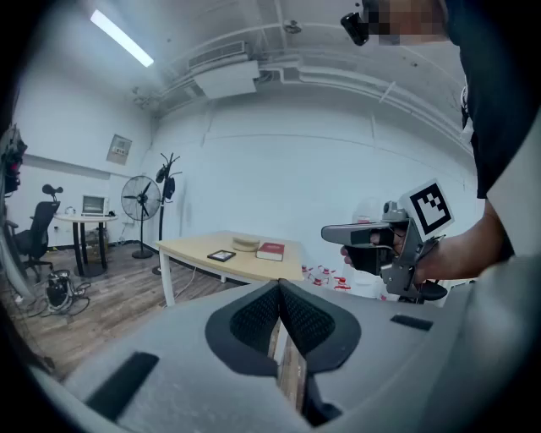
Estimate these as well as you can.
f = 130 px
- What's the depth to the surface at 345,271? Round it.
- 1.3 m
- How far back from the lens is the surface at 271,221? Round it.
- 1.6 m
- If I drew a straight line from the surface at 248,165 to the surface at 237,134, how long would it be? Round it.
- 0.6 m
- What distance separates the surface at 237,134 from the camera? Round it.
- 1.7 m
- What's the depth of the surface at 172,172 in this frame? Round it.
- 1.9 m
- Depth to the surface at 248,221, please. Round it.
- 1.6 m
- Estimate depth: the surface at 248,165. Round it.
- 1.6 m
